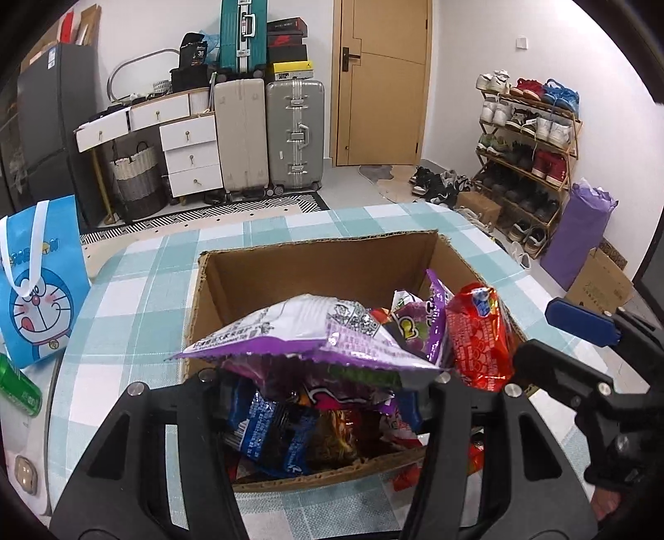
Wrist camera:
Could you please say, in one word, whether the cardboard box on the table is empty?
No
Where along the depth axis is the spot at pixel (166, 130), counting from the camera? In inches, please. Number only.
46.8
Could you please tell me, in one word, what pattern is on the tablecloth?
Checkered
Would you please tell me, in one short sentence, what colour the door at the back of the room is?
The door is light brown.
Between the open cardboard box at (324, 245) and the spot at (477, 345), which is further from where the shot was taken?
open cardboard box
